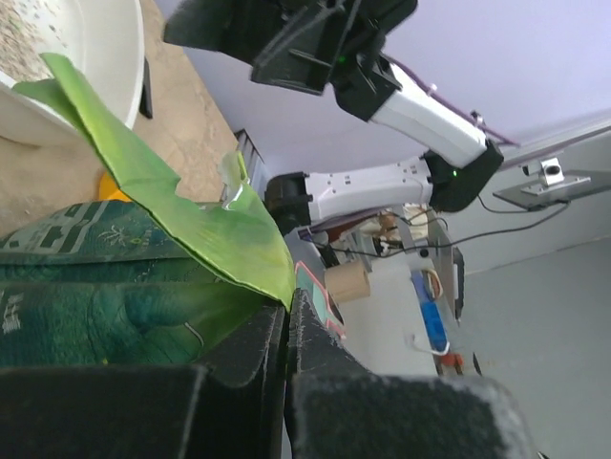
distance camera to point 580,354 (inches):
95
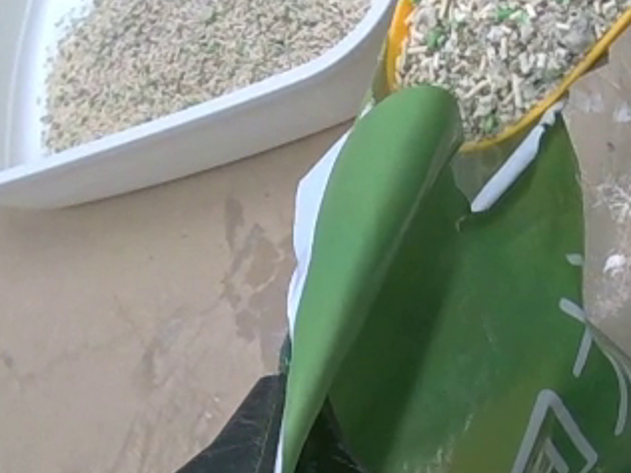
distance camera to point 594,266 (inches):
14
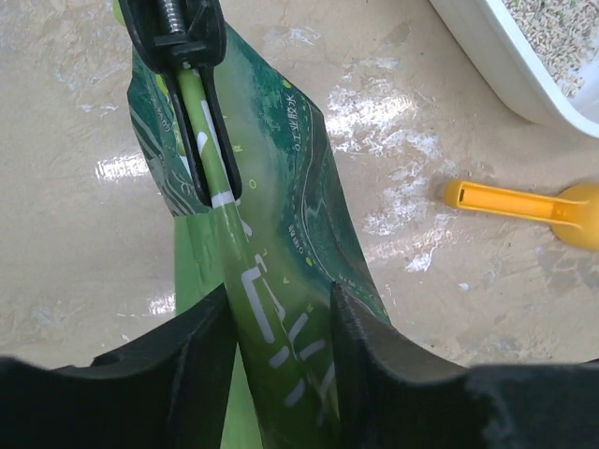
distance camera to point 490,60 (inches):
10
